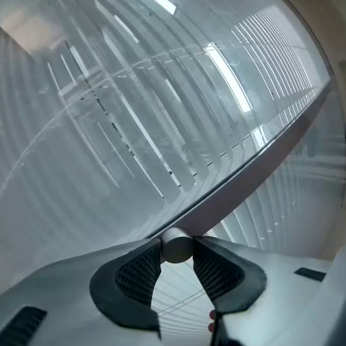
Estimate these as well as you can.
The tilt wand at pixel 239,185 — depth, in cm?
Roughly 10.8 centimeters.
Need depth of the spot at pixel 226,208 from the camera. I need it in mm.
Roughly 106 millimeters.
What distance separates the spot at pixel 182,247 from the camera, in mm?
Roughly 88 millimeters.
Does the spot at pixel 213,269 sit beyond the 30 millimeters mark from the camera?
Yes.
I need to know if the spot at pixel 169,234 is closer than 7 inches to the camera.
Yes.
